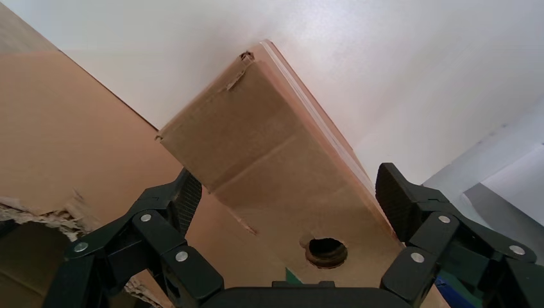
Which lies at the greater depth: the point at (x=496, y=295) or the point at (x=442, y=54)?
For the point at (x=496, y=295) versus the point at (x=442, y=54), the deeper object is the point at (x=442, y=54).
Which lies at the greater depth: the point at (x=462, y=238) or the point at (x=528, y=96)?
For the point at (x=462, y=238) versus the point at (x=528, y=96), the deeper object is the point at (x=528, y=96).
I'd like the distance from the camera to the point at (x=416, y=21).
The camera is separated from the point at (x=416, y=21) by 10.9 inches.
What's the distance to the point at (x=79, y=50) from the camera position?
Seen from the camera, the point at (x=79, y=50) lies at a depth of 12.1 inches.
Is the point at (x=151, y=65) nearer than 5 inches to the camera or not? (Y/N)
N
